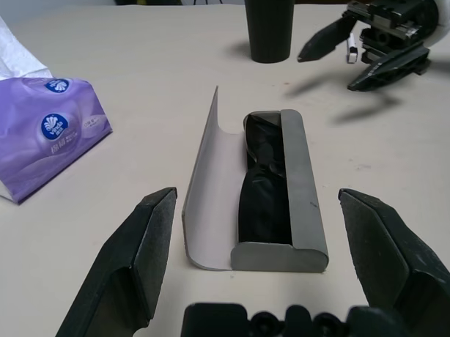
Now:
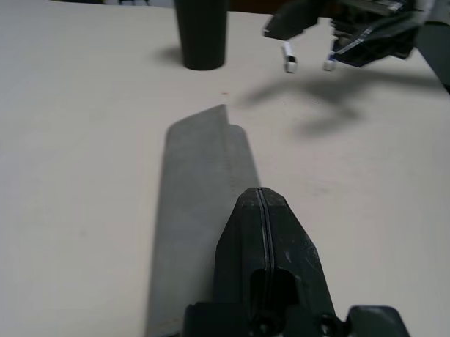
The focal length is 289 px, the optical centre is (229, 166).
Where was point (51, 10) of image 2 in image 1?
[140, 14]
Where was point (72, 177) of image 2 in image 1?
[163, 149]
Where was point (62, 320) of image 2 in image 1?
hidden
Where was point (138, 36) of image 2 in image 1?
[212, 34]
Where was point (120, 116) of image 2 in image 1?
[198, 104]
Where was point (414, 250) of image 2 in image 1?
[443, 219]
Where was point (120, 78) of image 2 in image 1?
[197, 71]
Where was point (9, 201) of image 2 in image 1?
[121, 163]
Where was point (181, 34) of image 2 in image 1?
[250, 31]
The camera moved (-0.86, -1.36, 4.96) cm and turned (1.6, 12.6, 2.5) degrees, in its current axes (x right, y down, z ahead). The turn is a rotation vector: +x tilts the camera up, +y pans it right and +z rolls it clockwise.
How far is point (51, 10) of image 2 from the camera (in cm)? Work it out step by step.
Match in image 1: (140, 14)
Lens distortion: small
Without the rotation = (140, 14) rotated by (-1.6, -12.6, -2.5) degrees = (59, 15)
Shift in x = 59 - 51 = 8 px, too small to triangulate
Depth ≈ 67.7 cm
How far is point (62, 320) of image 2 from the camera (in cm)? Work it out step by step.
Match in image 1: hidden, so can't triangulate
Depth ≈ 13.8 cm
